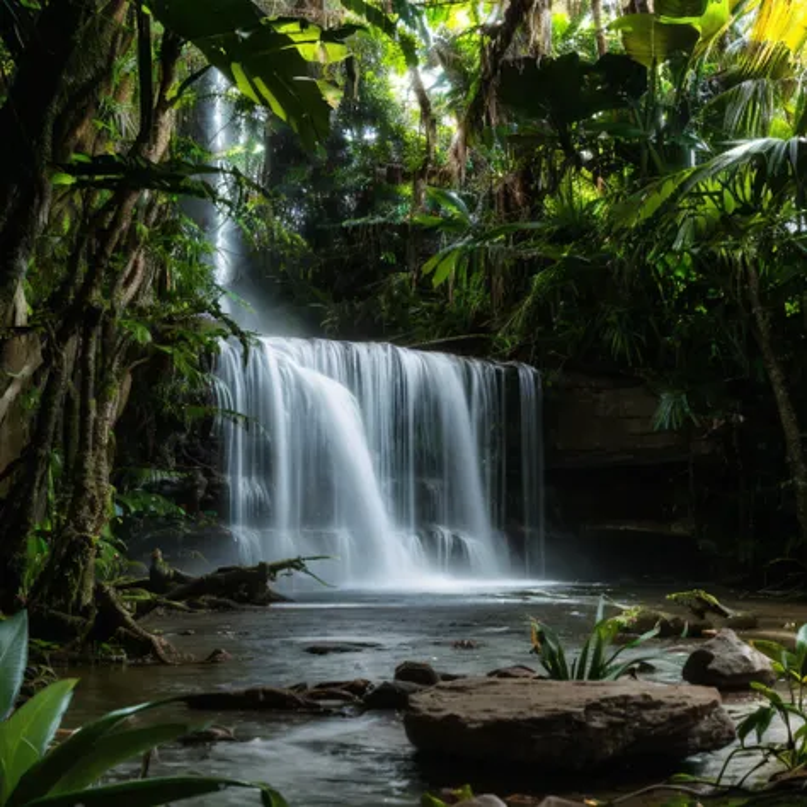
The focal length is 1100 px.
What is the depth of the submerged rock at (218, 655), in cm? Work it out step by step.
Edge pixels: (204, 658), (231, 657)
Real size: about 12.2 cm
Size in pixels = sqrt((231 - 204)^2 + (658 - 657)^2) = 27 px
Depth = focal length * real size / size in pixels = 1100 * 12.2 / 27 = 497.0 cm
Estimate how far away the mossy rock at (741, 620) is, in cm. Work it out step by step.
Edge pixels: (724, 621), (758, 621)
Real size: about 21.1 cm
Size in pixels = 758 - 724 = 34 px
Depth = focal length * real size / size in pixels = 1100 * 21.1 / 34 = 682.6 cm
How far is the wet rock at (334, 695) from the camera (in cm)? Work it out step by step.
Edge pixels: (306, 696), (358, 698)
Real size: about 19.0 cm
Size in pixels = sqrt((358 - 306)^2 + (698 - 696)^2) = 52 px
Depth = focal length * real size / size in pixels = 1100 * 19.0 / 52 = 401.9 cm
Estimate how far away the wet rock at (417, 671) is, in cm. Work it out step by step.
Edge pixels: (394, 670), (440, 678)
Real size: about 17.9 cm
Size in pixels = sqrt((440 - 394)^2 + (678 - 670)^2) = 47 px
Depth = focal length * real size / size in pixels = 1100 * 17.9 / 47 = 418.9 cm
